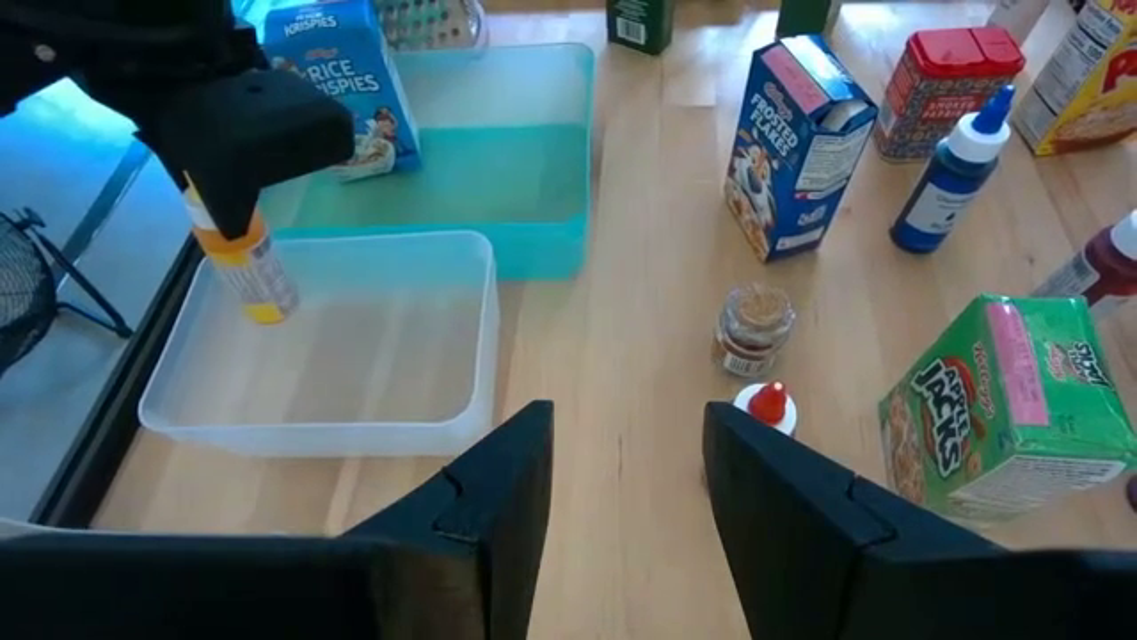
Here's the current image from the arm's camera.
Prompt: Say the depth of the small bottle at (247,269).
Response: approximately 12.6 inches

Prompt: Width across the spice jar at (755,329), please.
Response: approximately 1.5 inches

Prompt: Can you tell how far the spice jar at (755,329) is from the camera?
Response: approximately 12.5 inches

